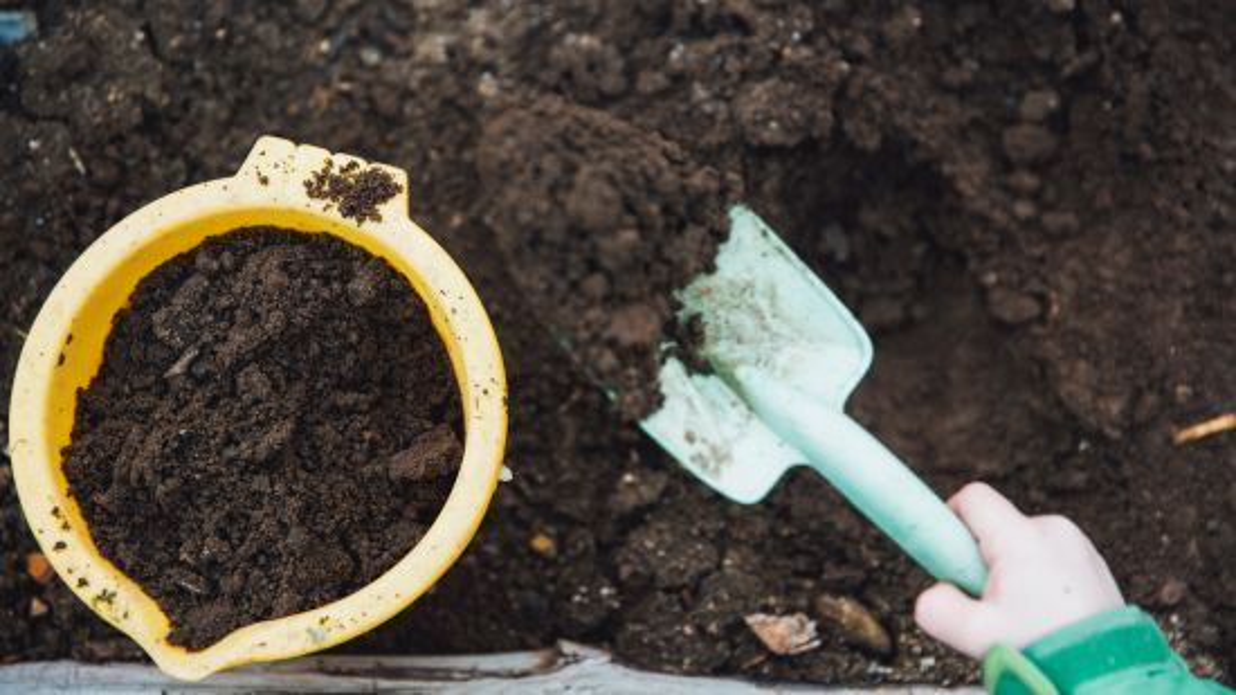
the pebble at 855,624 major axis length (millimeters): 33
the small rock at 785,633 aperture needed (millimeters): 15
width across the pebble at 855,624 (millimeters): 15
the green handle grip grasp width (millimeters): 22
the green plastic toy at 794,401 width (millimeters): 79
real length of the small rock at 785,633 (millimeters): 27
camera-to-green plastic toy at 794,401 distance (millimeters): 654
